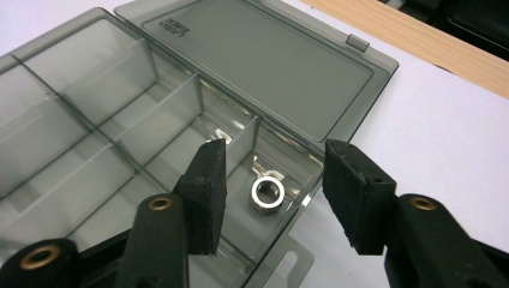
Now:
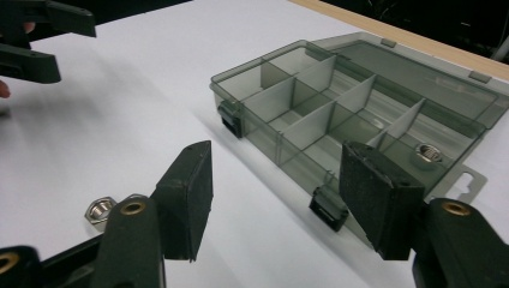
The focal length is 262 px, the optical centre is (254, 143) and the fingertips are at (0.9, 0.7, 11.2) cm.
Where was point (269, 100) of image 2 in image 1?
[26, 138]
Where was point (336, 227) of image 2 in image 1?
out of view
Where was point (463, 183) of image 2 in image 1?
[285, 271]
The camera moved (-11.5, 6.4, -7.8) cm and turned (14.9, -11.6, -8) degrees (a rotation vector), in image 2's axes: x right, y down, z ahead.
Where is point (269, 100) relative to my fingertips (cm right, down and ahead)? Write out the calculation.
Match in image 1: (26, 138)
Lens distortion: small
Corrected for the turn = (26, 138) rotated by (-14.9, 11.6, 8) degrees = (102, 178)
Disparity in x = 102 - 269 = -167 px
Pixels from centre = 102 - 254 = -152 px
Depth = (focal length * move right - pixels from centre * move ahead) / disparity = (262 * (-11.5) - (-152) * (-7.8)) / (-167) = (-3013 - 1185.6) / (-167) = -4198.6 / (-167) = 25.1 cm
Right of the camera = (x - centre x) * depth / focal length = (269 - 254) * 25.1 / 262 = 1.4 cm
Down from the camera = (y - centre y) * depth / focal length = (100 - 143) * 25.1 / 262 = -4.1 cm
From the fingertips = (right, down, depth) - fingertips = (1.4, -4.1, 25.1) - (0.9, 0.7, 11.2) = (0.5, -4.8, 13.9) cm
Between the fingers? no
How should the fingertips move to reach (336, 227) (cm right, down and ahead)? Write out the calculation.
Match in image 1: out of view, so can't triangulate
Estimated depth ≈ 17.9 cm
Right of the camera = (x - centre x) * depth / focal length = (336 - 254) * 17.9 / 262 = 5.6 cm
Down from the camera = (y - centre y) * depth / focal length = (227 - 143) * 17.9 / 262 = 5.7 cm
From the fingertips = (right, down, depth) - fingertips = (5.6, 5.7, 17.9) - (0.9, 0.7, 11.2) = (4.7, 5.0, 6.7) cm
Between the fingers? no
